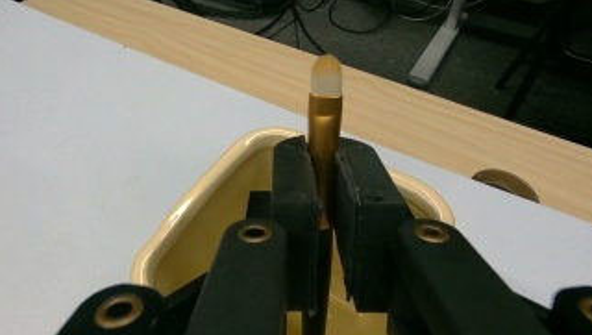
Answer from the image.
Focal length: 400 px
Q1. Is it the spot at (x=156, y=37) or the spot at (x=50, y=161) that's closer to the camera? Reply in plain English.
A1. Of the spot at (x=156, y=37) and the spot at (x=50, y=161), the shallower in depth is the spot at (x=50, y=161).

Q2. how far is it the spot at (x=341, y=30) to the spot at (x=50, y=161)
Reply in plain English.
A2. The 3D distance between the spot at (x=341, y=30) and the spot at (x=50, y=161) comes to 142.8 cm.

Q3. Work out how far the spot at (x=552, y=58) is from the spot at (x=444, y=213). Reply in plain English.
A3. The Euclidean distance from the spot at (x=552, y=58) to the spot at (x=444, y=213) measures 89.7 cm.

